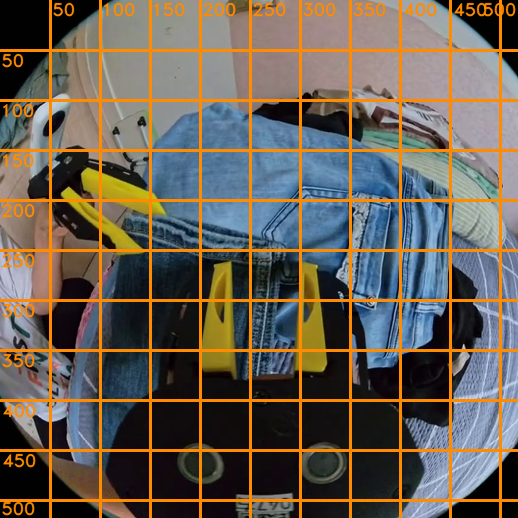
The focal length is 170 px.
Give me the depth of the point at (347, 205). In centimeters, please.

Approx. 21.7 centimeters.

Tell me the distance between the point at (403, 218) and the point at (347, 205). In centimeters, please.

Approx. 9.3 centimeters.

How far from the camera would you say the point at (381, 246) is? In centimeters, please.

Approx. 19.8 centimeters.

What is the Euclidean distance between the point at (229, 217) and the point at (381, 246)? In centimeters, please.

Approx. 21.4 centimeters.

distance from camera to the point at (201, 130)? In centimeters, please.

Approx. 23.5 centimeters.

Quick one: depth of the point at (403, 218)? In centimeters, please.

Approx. 19.4 centimeters.

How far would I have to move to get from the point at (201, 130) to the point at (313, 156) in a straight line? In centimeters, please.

Approx. 19.0 centimeters.

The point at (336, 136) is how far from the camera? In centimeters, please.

Approx. 22.7 centimeters.

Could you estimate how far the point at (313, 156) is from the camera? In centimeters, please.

Approx. 22.6 centimeters.

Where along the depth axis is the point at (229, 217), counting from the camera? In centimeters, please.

Approx. 23.0 centimeters.

